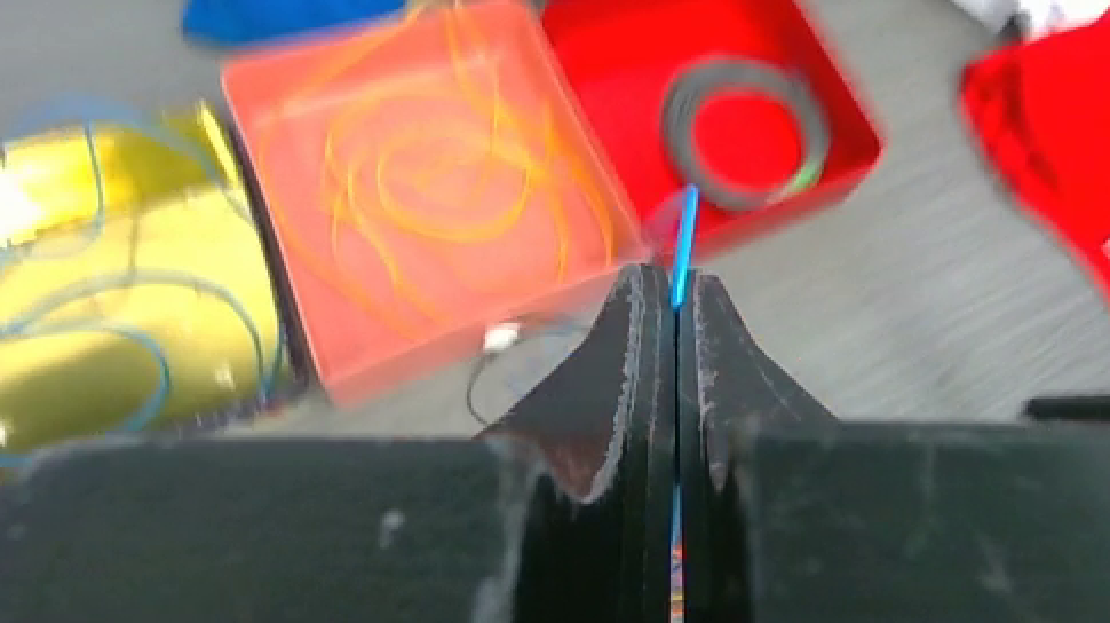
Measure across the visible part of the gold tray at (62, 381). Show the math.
Physical size ≈ 15.6 cm
Edges: (69, 132), (127, 422)
Size in the image = √((127 - 69)² + (422 - 132)²) = 296 px
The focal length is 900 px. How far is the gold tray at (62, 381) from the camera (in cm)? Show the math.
Depth = focal length × physical size / size in the image = 900 × 15.6 / 296 = 47.4 cm
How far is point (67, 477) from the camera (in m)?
0.033
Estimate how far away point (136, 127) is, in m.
0.485
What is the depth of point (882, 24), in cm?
71.8
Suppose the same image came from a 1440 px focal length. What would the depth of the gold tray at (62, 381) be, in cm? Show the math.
Depth = focal length × physical size / size in the image = 1440 × 15.6 / 296 = 75.9 cm
